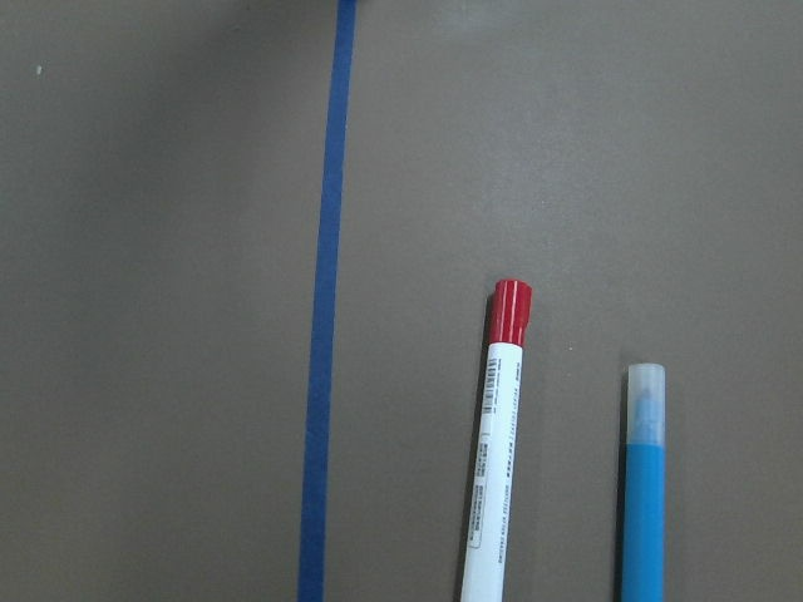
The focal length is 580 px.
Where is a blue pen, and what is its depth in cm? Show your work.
Pixel: (643, 554)
Edge pixels: (625, 482), (662, 483)
Apparent size = √((662 - 625)² + (483 - 482)²) = 37 px
Real size ≈ 1.5 cm
Depth = focal length × real size / apparent size = 580 × 1.5 / 37 = 23.5 cm
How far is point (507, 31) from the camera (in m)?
0.332
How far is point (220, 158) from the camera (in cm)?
29.6
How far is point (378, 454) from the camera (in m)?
0.249
